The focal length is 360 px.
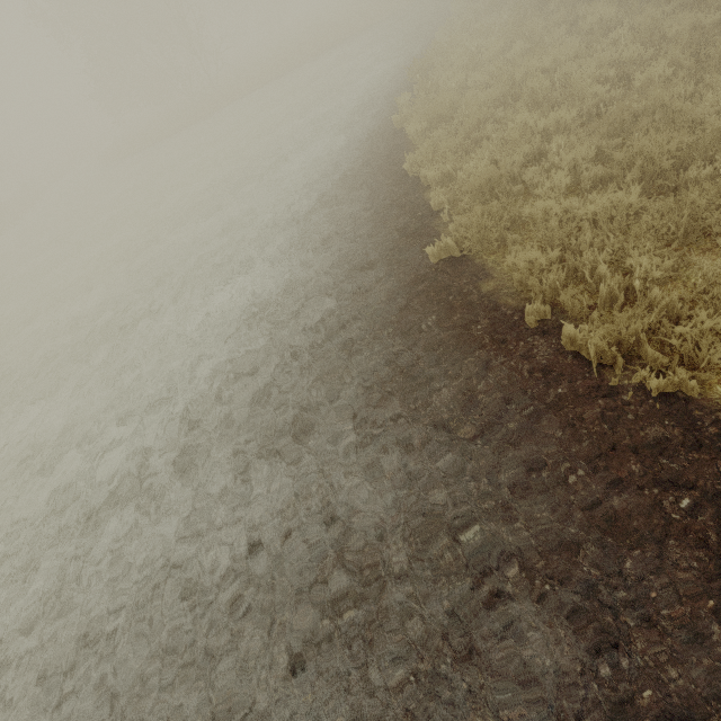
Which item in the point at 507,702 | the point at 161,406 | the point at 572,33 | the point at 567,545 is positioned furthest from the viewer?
the point at 572,33

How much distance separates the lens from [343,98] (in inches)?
581

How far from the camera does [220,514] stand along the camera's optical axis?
172 inches

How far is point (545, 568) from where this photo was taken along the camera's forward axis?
9.16 feet

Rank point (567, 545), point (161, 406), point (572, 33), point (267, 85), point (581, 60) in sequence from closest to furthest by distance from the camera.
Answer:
point (567, 545), point (161, 406), point (581, 60), point (572, 33), point (267, 85)

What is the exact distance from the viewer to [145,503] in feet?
16.3

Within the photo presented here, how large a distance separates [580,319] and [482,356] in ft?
3.65

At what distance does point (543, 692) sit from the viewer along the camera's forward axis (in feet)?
7.89

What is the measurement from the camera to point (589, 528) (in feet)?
9.30

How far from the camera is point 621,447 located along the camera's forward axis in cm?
308

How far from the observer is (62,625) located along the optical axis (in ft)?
14.0

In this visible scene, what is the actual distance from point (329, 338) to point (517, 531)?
357 centimetres

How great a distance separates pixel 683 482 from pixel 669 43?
7939 millimetres

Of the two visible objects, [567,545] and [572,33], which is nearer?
[567,545]

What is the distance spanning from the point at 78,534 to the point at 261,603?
3456 millimetres

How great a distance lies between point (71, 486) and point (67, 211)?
2975 cm

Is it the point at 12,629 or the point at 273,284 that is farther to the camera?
the point at 273,284

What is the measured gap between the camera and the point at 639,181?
464 cm

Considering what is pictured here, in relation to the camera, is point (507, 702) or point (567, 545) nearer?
point (507, 702)

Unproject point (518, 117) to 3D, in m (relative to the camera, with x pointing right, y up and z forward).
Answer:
(2.67, 4.09, 6.07)

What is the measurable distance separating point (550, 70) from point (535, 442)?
318 inches

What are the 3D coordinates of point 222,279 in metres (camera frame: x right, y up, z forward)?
(-3.25, 1.90, 8.48)

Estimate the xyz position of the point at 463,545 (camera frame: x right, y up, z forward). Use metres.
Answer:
(0.89, -1.60, 3.11)
